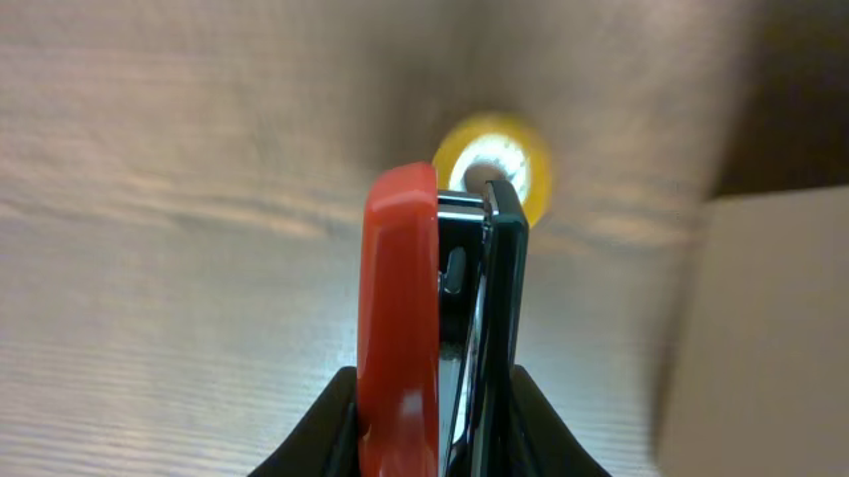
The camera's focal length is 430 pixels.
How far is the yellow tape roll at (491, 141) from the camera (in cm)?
20.2
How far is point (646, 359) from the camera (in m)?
0.208
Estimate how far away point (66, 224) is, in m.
0.216
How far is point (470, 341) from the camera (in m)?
0.085
